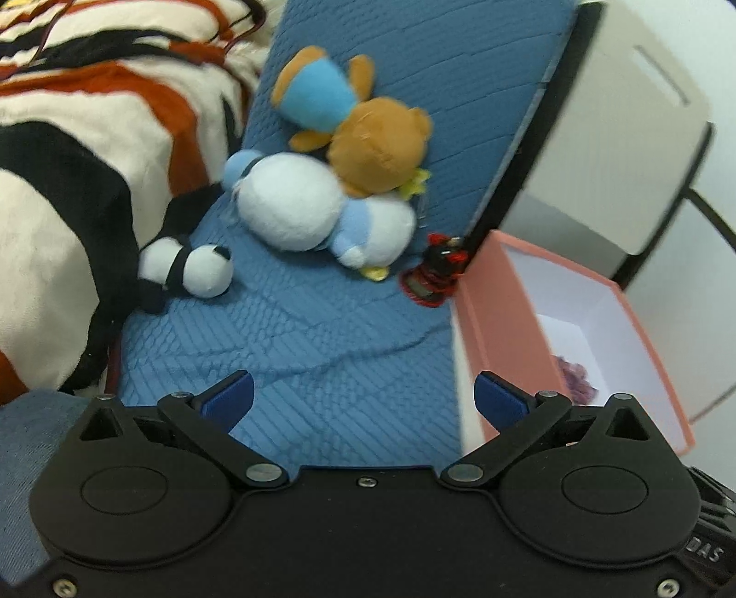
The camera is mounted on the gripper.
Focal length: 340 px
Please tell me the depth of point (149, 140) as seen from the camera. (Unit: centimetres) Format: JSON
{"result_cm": 28.8}
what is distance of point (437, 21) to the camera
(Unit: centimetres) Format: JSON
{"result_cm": 33.0}
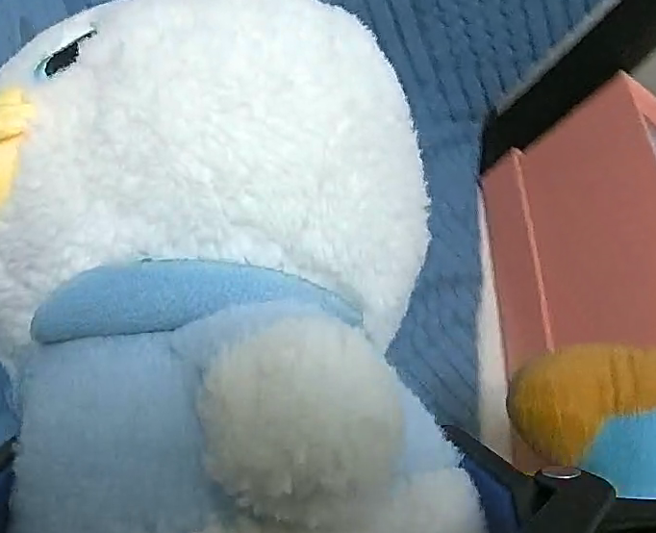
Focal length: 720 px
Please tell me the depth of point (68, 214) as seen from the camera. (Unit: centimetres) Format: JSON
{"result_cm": 11.9}
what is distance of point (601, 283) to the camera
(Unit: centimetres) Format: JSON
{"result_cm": 29.3}
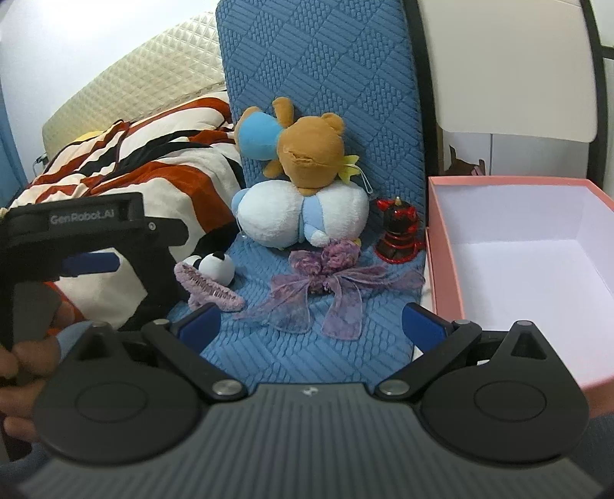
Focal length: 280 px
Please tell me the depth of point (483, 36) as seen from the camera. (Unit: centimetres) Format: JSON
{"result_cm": 27.3}
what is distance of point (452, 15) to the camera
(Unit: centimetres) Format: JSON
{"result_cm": 27.5}
